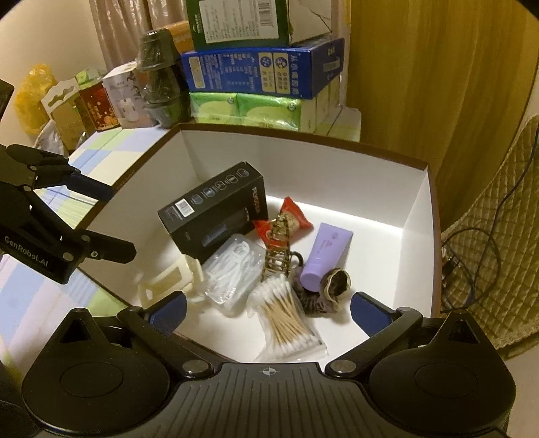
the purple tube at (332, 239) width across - 3.2 cm
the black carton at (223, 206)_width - 7.1 cm
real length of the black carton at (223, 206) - 12.5 cm
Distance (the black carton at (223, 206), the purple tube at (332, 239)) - 13.4 cm
